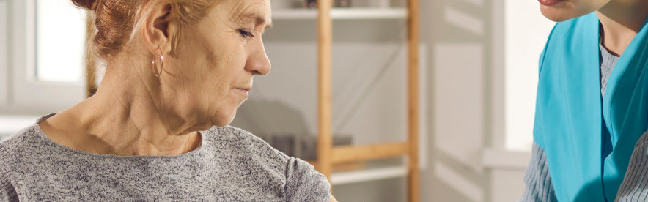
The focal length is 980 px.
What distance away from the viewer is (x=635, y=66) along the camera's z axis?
121 centimetres

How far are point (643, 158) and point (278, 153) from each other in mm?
457

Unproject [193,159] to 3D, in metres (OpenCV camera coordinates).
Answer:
(-0.15, 0.07, 1.18)

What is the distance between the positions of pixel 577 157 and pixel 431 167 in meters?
1.53

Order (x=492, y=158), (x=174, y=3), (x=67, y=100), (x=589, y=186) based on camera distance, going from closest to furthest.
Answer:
1. (x=174, y=3)
2. (x=589, y=186)
3. (x=492, y=158)
4. (x=67, y=100)

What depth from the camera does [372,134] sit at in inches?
118

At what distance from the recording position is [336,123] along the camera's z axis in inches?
120

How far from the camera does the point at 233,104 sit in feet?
3.72

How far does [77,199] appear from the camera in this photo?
1.09m

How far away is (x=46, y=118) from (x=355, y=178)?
5.29 ft

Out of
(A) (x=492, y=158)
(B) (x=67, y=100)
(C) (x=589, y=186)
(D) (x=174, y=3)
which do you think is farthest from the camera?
(B) (x=67, y=100)

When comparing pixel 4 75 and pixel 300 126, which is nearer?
pixel 300 126

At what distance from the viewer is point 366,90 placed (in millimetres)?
2986

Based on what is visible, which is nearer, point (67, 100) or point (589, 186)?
point (589, 186)

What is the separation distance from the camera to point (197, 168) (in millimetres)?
1178

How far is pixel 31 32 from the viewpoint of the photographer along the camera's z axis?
3807 millimetres

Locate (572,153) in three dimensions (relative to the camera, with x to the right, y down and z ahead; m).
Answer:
(0.36, 0.08, 1.38)

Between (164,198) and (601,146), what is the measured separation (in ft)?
1.94

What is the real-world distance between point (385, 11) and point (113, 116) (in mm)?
1664

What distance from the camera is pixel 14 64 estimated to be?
3.82m

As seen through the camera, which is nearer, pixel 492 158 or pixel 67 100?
pixel 492 158

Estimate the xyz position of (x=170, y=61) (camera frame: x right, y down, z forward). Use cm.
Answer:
(-17, -4, 111)

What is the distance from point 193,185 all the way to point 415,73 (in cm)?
171
